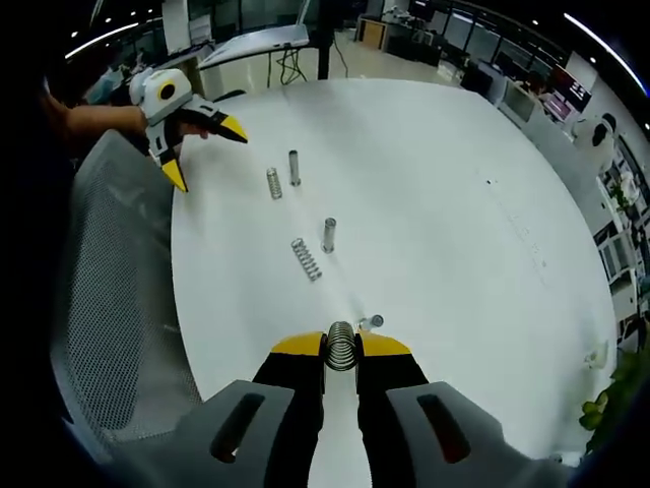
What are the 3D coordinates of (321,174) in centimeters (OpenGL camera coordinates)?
(-1.9, 10.2, -32.2)

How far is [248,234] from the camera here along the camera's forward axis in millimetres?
265

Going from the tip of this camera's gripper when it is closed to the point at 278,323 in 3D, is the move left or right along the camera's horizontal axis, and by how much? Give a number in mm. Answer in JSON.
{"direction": "left", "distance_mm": 64}

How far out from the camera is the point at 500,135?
0.500 metres

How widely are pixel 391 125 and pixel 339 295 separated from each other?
376 millimetres

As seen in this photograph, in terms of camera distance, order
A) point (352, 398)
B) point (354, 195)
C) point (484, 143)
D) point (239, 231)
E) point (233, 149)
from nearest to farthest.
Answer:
1. point (352, 398)
2. point (239, 231)
3. point (354, 195)
4. point (233, 149)
5. point (484, 143)

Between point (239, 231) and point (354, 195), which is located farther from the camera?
point (354, 195)

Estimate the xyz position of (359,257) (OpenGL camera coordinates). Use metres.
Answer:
(0.031, -0.021, -0.261)

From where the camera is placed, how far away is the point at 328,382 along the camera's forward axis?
19.1cm

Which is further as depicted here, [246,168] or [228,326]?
[246,168]

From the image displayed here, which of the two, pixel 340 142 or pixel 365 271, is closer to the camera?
pixel 365 271

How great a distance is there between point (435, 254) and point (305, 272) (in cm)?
17.4

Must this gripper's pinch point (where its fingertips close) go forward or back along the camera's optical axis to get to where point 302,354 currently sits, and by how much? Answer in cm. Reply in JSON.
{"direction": "back", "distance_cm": 3.9}

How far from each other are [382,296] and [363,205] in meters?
0.129

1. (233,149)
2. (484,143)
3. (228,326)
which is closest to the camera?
(228,326)

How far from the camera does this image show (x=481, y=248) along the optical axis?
11.11 inches

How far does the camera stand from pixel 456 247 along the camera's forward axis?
279 mm

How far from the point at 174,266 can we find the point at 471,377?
42.3cm

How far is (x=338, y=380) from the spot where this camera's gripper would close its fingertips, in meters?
0.110

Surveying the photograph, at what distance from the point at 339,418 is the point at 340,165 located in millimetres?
352

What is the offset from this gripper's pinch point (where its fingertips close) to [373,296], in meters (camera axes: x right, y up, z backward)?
(0.042, -0.003, -0.114)

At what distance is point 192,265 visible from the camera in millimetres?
238

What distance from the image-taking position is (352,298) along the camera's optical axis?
23.7 centimetres

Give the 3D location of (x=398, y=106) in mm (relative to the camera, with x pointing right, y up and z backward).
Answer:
(170, 350, -466)

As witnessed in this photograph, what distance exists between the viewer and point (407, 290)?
0.807ft

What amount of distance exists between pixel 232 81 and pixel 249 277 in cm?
303.9

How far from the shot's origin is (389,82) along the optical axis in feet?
1.795
